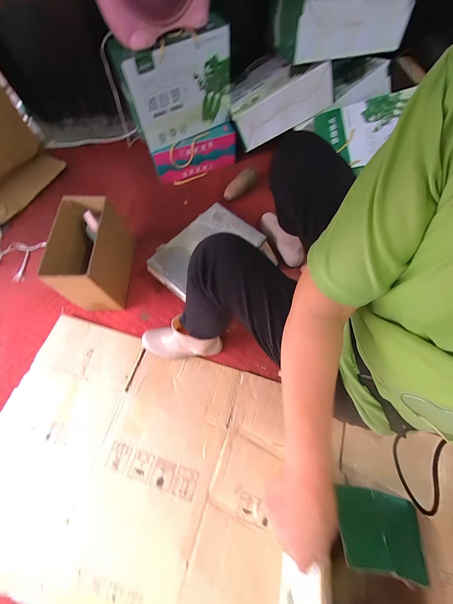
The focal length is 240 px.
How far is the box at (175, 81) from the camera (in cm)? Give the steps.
Edge pixels: (127, 97), (230, 55)
Real size ≈ 36.6 cm
Size in the image = √((230 − 127)² + (97 − 55)²) = 111 px
Depth = focal length × real size ÷ size in the image = 240 × 36.6 ÷ 111 = 79.1 cm
